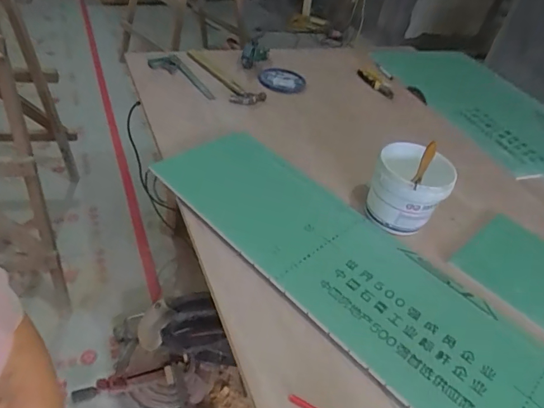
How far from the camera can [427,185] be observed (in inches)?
33.48

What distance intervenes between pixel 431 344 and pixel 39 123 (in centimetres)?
166.2

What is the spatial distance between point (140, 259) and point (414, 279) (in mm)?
1173

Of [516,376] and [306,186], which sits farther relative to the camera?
[306,186]

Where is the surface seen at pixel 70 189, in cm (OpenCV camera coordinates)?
(-93.0, -6.6, 189.8)

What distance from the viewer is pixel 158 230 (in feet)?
5.75

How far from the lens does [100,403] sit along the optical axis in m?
1.24

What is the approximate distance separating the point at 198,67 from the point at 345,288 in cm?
89.8

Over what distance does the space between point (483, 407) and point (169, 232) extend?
132.8 cm

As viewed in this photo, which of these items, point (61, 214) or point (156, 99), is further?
point (61, 214)

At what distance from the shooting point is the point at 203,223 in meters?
0.85

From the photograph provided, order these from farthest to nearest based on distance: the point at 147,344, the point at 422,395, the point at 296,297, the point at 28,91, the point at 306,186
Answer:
the point at 28,91 > the point at 147,344 > the point at 306,186 > the point at 296,297 > the point at 422,395

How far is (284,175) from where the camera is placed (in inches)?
39.03

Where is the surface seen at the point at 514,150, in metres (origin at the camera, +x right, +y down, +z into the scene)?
(0.743, -0.166, 1.338)

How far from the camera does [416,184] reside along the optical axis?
2.763ft

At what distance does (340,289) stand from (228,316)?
21.0 cm

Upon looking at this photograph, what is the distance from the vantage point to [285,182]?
985mm

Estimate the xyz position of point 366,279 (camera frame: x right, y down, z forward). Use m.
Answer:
(0.176, 0.141, 0.800)

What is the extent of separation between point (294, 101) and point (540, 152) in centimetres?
75.6

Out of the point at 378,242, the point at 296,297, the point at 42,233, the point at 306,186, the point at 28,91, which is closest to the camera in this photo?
the point at 296,297

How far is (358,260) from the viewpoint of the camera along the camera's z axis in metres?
0.83

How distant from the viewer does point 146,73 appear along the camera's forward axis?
130.4 centimetres

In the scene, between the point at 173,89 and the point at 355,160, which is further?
the point at 355,160
